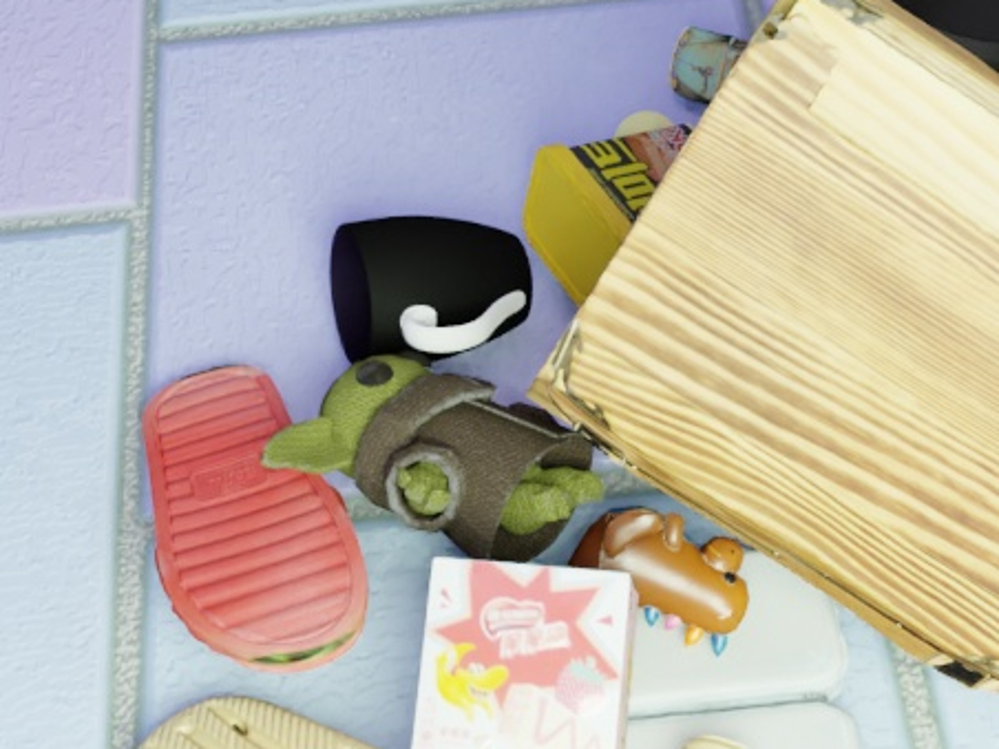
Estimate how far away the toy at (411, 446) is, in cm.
104.2
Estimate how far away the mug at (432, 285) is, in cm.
113.2
